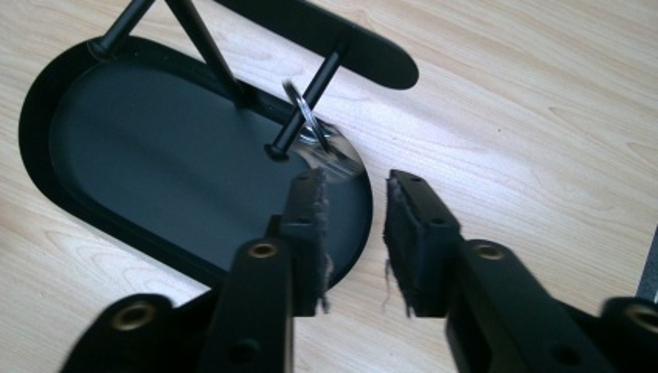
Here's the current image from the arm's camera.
Roughly how far is pixel x=55, y=148 from the oval tray near x=47, y=117 in the actual scene (mm)? Digits only.
27

For this photo, is pixel x=207, y=56 or the oval tray near x=47, y=117 closer to the camera?
pixel x=207, y=56

From where this photo was taken, how far away is pixel x=387, y=334 (mm)? Digits only.
276

Give the depth of pixel x=304, y=52 relative to the camera. Measure in mm. Digits only.
306

Determine whether pixel x=83, y=27 is positioned at a distance of less than 660 millimetres from the camera. Yes or no?
Yes.

What's the camera's distance to pixel x=55, y=148 (mm)? Digits only.
291

How far is pixel x=59, y=327 from me, looking through this camera (mm)? Digits only.
274

